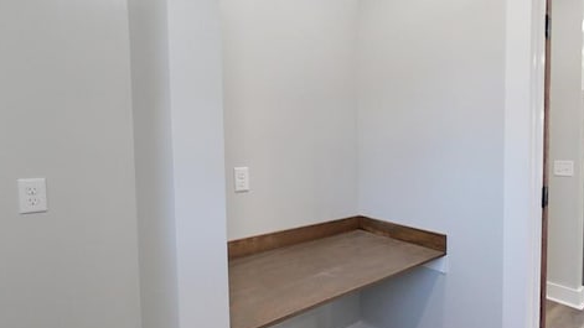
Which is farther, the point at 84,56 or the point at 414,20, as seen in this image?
the point at 414,20

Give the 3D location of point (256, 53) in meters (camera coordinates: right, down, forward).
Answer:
(-0.19, -0.59, 1.80)

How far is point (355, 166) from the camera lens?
2280mm

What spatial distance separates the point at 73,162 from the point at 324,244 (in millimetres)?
1334

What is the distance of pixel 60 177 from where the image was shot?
1.28 meters

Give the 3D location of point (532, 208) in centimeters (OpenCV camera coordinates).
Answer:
(104, 19, 141)

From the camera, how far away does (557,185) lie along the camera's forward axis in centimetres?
278

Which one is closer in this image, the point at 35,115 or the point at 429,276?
the point at 35,115

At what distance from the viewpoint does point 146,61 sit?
112 cm

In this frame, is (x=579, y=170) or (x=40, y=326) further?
(x=579, y=170)

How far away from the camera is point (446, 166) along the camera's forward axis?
1725 millimetres

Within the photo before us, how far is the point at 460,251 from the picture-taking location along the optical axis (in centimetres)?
168

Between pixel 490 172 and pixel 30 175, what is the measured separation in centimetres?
189

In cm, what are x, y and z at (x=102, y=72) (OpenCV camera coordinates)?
(-75, -36, 135)

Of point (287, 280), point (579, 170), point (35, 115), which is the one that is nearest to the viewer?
point (35, 115)

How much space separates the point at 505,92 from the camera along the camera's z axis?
1454mm

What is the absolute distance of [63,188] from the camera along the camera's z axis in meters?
1.29

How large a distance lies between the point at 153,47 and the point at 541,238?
5.71ft

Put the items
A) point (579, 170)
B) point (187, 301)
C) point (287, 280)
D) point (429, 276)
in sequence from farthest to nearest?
point (579, 170), point (429, 276), point (287, 280), point (187, 301)

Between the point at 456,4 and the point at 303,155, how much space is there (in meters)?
1.14

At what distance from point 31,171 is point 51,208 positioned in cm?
15

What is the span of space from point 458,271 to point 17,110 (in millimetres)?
2028

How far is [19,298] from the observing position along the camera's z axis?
4.02 ft
